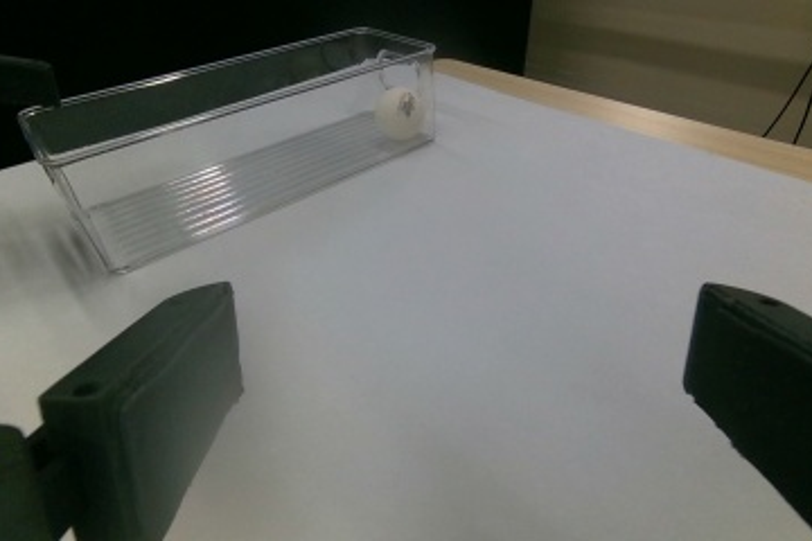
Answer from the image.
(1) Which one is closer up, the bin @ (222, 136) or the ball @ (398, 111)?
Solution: The bin
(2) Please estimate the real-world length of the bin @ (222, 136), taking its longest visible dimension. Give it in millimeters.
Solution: 248 mm
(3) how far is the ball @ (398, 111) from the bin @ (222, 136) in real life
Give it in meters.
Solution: 0.131 m
